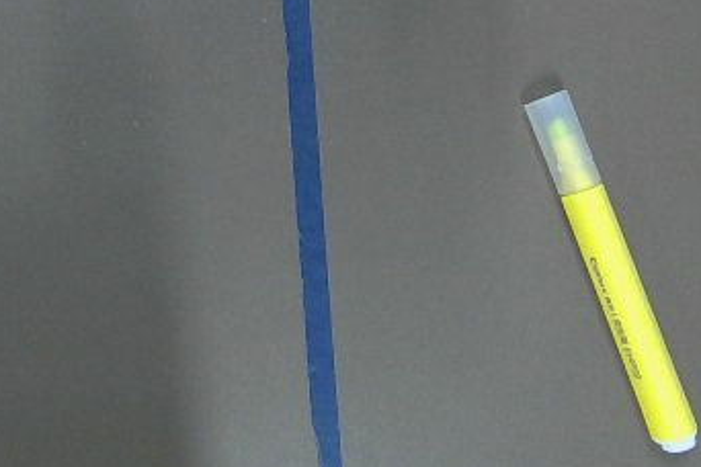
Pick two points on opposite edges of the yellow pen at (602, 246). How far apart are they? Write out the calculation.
True size ≈ 13.4 cm
Edges: (544, 96), (681, 449)
Size in pixels = √((681 − 544)² + (449 − 96)²) = 379 px
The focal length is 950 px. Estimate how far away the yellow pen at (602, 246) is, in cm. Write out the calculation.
Distance = focal length × true size ÷ size in pixels = 950 × 13.4 ÷ 379 = 33.6 cm
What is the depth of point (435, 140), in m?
0.348
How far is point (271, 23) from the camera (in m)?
0.352
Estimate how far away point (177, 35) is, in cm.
35.5
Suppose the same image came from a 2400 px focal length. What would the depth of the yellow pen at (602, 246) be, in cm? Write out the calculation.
Distance = focal length × true size ÷ size in pixels = 2400 × 13.4 ÷ 379 = 84.9 cm
